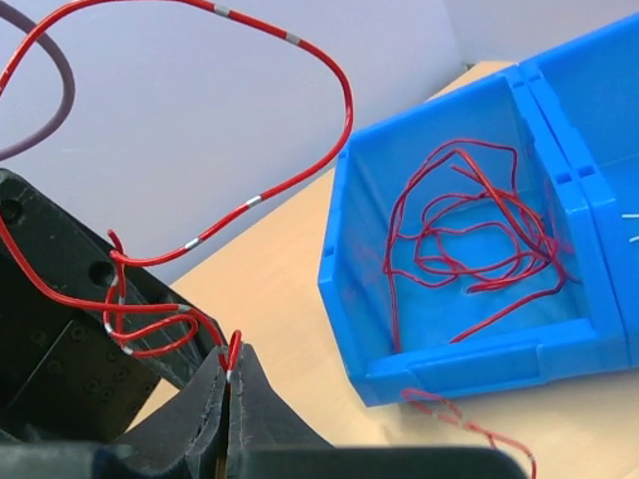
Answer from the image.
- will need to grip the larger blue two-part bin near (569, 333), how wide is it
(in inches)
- 5.8 inches
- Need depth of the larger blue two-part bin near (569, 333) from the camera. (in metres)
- Roughly 0.264 metres.
